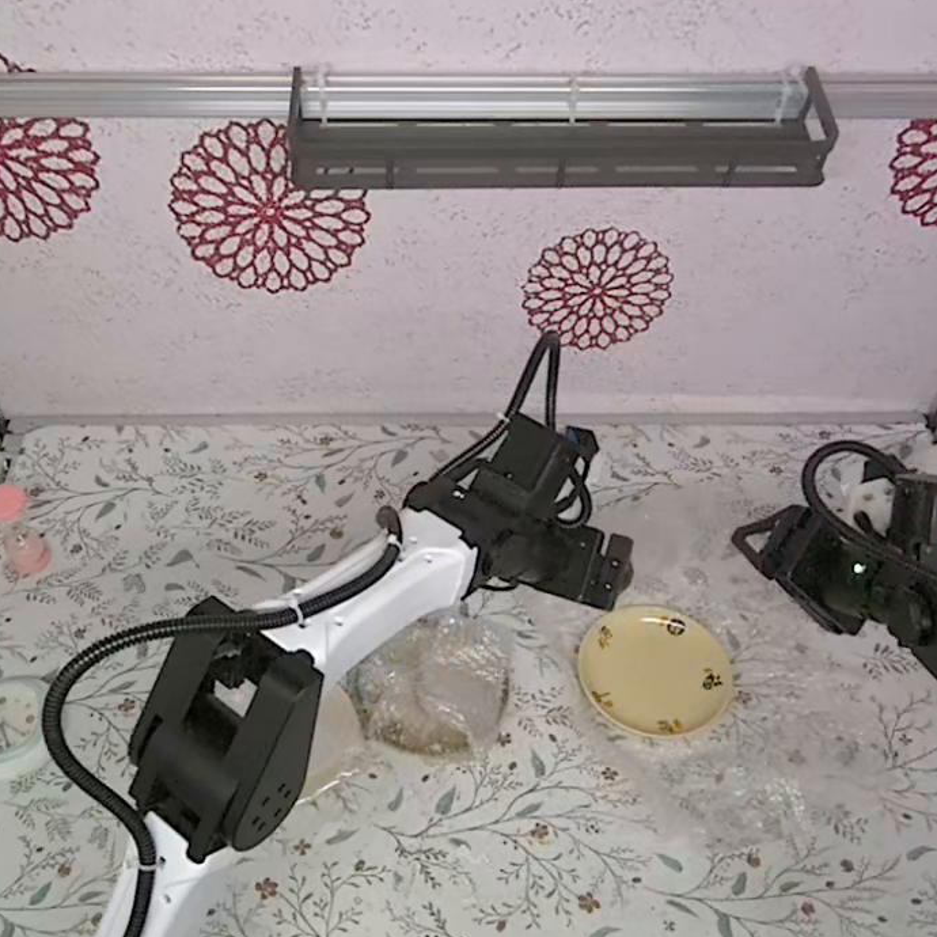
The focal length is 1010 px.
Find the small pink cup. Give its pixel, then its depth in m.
(29, 557), 1.089 m
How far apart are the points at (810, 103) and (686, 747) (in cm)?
61.0
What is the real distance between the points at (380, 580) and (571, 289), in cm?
62.0
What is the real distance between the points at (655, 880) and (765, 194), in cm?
69.9
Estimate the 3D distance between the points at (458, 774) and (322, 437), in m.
0.46
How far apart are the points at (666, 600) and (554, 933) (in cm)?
37.3
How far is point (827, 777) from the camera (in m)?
0.93
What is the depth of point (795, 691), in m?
0.99
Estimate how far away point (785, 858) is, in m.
0.90
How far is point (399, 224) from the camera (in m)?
1.08
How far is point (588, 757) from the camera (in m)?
0.96
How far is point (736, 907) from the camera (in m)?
0.87
